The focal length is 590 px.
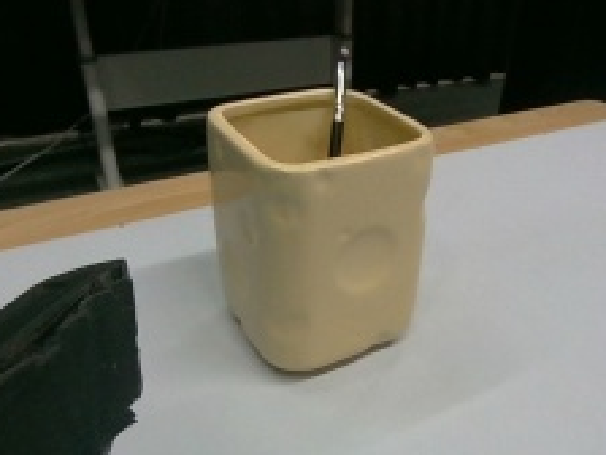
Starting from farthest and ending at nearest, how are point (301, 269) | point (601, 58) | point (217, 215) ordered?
point (601, 58) > point (217, 215) > point (301, 269)

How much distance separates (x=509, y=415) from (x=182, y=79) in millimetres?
1643

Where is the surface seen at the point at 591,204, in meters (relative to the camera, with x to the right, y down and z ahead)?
(0.221, -0.018, 0.431)

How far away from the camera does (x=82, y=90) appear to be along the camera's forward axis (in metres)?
2.109

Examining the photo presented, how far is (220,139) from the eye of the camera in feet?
0.830

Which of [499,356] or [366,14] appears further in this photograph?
[366,14]

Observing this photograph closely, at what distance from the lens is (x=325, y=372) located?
0.930ft

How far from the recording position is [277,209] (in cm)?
22.9

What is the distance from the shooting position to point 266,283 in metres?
0.250

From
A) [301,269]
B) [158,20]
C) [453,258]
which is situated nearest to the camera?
[301,269]

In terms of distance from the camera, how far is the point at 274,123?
0.294 metres

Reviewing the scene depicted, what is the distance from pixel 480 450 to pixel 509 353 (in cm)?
6.8

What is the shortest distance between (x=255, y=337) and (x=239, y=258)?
3.9cm

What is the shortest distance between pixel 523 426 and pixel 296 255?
0.129m

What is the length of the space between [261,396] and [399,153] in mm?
127

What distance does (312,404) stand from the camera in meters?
0.266

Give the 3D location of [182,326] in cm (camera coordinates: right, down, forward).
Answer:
(-6.3, 5.2, 31.5)

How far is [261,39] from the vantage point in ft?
6.978

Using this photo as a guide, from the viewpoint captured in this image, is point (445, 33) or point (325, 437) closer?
point (325, 437)

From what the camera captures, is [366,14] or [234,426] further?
[366,14]

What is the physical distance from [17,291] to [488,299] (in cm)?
26.7

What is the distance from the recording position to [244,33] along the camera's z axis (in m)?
2.081

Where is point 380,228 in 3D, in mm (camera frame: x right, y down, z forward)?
(33, 1, 249)
